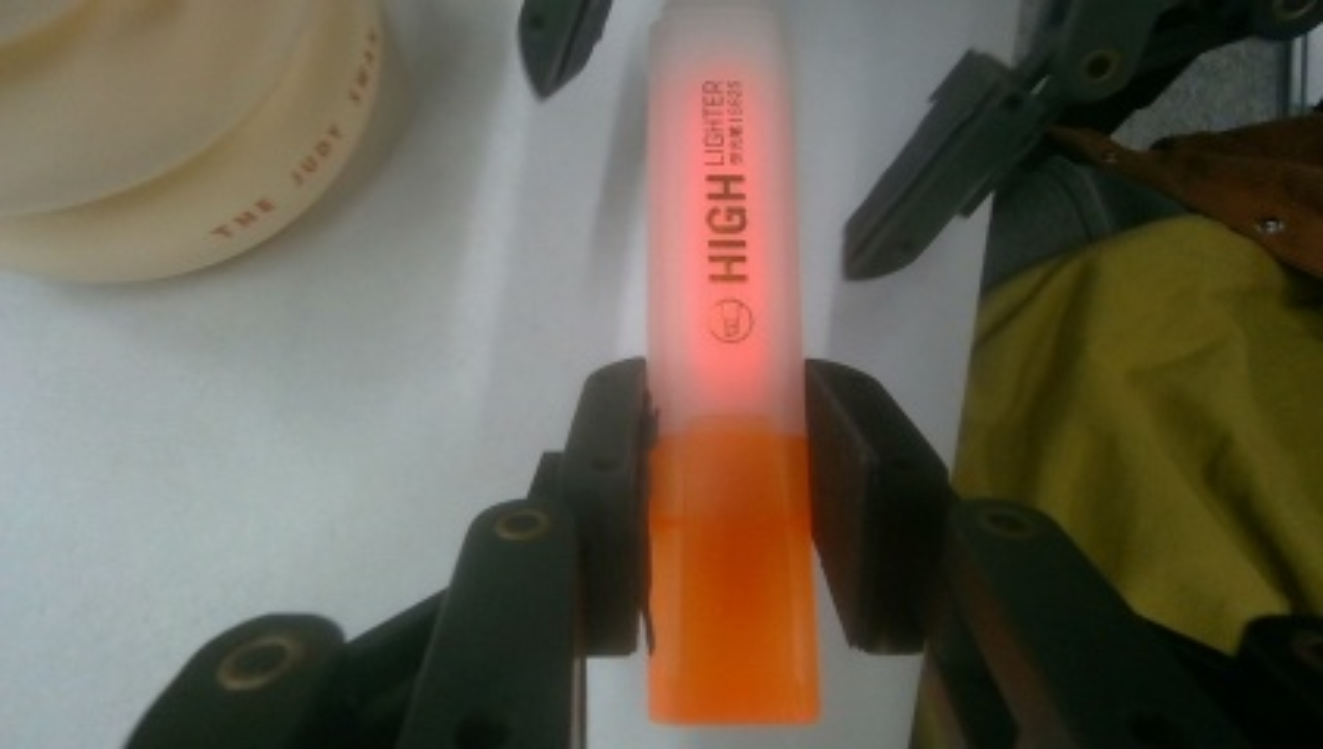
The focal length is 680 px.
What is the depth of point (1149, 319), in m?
0.24
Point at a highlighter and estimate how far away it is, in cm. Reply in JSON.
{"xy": [731, 663], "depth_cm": 7.8}
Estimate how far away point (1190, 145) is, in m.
0.36
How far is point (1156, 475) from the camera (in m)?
0.22
